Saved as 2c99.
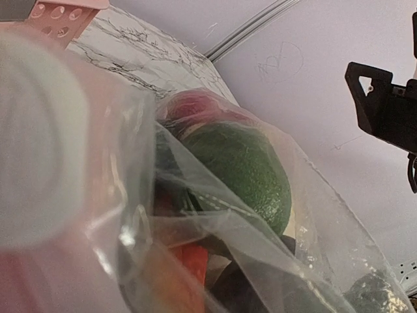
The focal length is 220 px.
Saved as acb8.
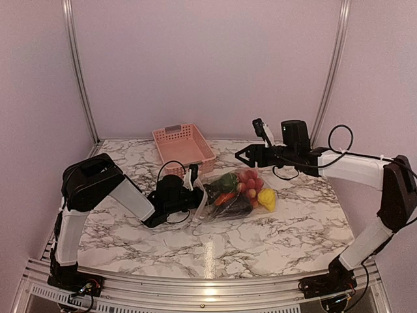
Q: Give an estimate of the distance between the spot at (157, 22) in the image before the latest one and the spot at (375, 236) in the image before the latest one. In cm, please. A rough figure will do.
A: 82
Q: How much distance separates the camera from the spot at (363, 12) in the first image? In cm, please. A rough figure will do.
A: 46
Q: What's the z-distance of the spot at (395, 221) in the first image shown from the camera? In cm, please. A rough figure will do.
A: 47
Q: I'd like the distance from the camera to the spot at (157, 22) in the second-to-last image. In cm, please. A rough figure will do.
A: 43
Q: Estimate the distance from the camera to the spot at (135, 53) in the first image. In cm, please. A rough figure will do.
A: 28
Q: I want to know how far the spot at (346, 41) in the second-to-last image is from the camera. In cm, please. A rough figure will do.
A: 50
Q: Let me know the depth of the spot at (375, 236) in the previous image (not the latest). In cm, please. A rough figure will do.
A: 50
